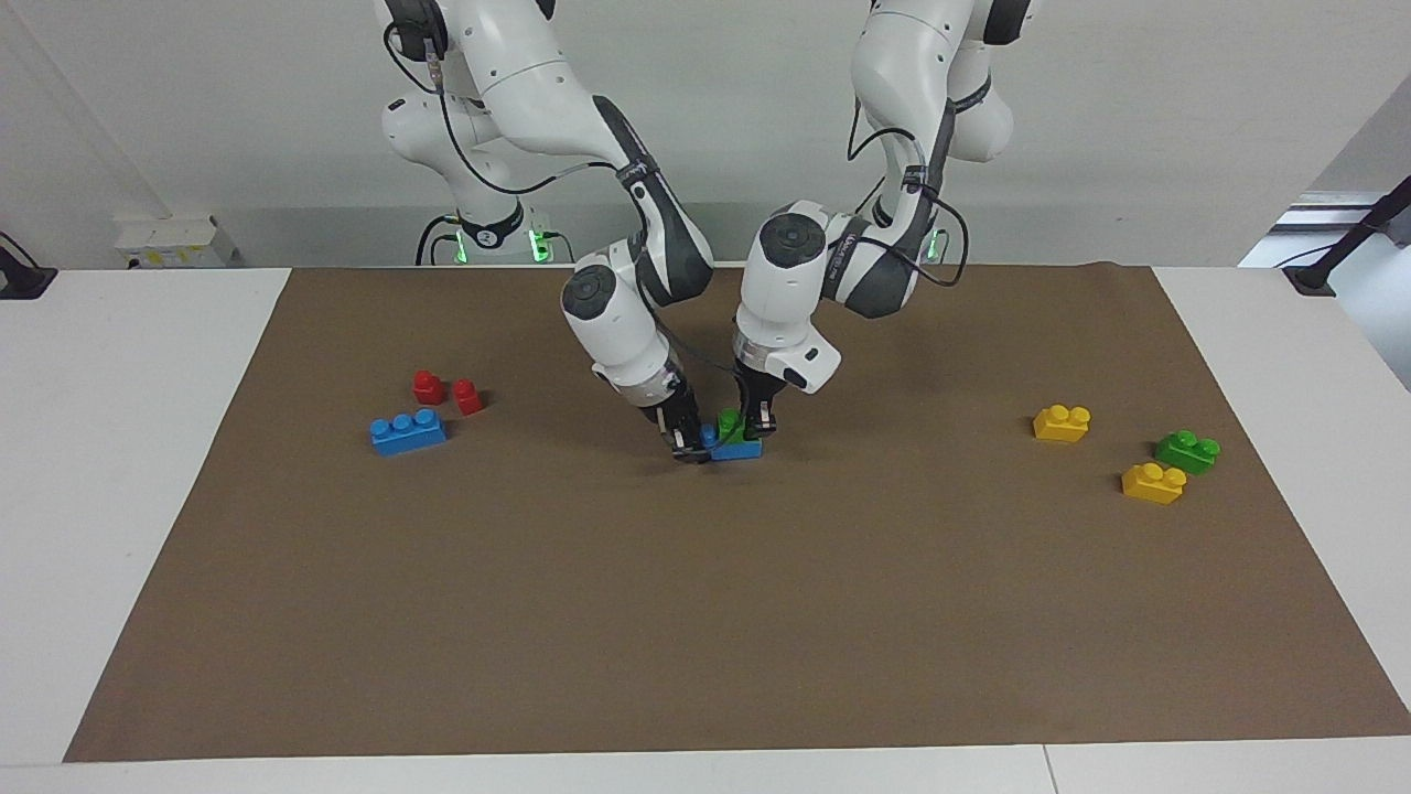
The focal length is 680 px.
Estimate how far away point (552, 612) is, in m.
0.873
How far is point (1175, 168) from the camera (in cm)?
189.0
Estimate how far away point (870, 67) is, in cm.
75.9
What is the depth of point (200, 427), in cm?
102.2
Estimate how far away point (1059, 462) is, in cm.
101.0
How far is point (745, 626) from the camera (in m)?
0.866
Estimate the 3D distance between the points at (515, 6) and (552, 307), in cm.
52.2
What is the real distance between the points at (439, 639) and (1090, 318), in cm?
114.9
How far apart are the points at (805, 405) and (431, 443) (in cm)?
57.2
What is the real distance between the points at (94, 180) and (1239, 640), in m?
2.570
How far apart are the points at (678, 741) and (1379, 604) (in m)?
0.948
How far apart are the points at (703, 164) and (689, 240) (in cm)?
110.1
